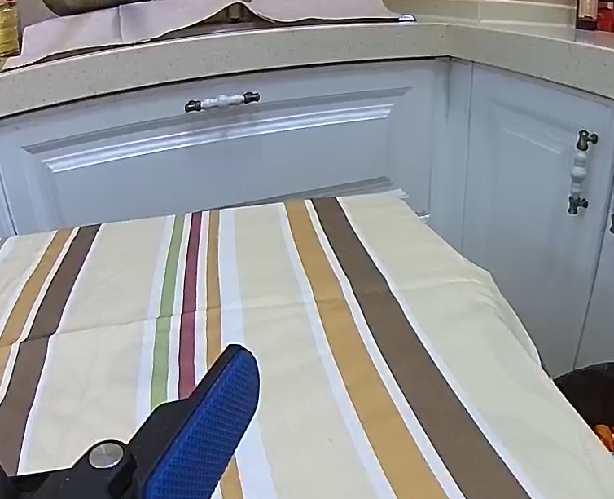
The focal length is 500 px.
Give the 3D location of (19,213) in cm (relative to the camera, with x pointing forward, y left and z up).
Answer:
(74.4, 49.0, 4.9)

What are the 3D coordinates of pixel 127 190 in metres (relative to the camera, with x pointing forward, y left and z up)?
(0.782, 0.297, 0.089)

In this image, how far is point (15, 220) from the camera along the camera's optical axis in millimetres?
746

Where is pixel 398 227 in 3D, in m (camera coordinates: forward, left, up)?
(0.511, -0.094, 0.023)

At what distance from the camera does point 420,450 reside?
0.26 m

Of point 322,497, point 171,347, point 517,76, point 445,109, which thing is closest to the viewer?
point 322,497

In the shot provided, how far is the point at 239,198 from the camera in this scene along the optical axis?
2.784ft

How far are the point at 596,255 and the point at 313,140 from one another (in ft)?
1.62

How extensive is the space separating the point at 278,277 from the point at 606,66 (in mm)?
447

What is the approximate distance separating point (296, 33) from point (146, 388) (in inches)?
23.50

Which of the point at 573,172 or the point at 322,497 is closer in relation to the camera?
the point at 322,497

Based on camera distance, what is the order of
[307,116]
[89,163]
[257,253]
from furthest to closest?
[307,116] > [89,163] > [257,253]

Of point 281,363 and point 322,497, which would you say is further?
point 281,363

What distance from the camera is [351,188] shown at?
0.91m

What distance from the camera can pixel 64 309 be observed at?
0.42 m

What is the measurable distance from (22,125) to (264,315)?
22.24 inches

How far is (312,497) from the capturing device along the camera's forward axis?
0.24 m

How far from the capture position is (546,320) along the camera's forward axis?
0.76 metres

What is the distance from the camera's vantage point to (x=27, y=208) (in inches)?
29.31

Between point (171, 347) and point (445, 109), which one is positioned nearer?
point (171, 347)

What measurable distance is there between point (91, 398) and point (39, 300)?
0.16m

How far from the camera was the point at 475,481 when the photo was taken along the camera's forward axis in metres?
0.23

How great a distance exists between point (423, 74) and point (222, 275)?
589mm
